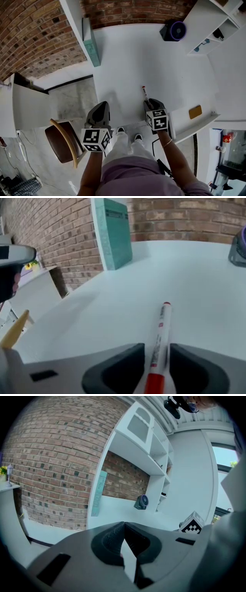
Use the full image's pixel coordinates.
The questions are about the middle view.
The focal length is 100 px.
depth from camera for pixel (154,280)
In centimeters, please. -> 26.5 centimeters
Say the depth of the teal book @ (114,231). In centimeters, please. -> 34.4 centimeters
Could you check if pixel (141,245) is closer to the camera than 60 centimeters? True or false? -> true
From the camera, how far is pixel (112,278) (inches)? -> 12.9 inches
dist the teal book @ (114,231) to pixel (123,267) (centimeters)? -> 13.7 centimeters
